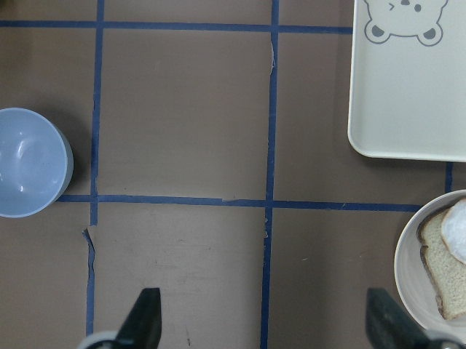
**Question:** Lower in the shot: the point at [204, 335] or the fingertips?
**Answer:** the point at [204, 335]

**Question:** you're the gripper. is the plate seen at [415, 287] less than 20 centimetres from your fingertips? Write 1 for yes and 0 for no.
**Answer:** 0

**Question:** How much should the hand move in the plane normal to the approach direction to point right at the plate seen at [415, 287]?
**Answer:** 22.9 centimetres right; 12.3 centimetres down

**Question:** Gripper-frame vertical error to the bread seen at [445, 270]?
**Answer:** 9.7 centimetres down

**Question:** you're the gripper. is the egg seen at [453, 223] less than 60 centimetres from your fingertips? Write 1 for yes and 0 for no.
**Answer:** 1

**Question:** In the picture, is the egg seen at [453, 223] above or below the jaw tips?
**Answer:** above

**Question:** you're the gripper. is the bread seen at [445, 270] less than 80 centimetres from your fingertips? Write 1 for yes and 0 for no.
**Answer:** 1

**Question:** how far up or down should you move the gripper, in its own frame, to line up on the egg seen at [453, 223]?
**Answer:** 3.3 centimetres down

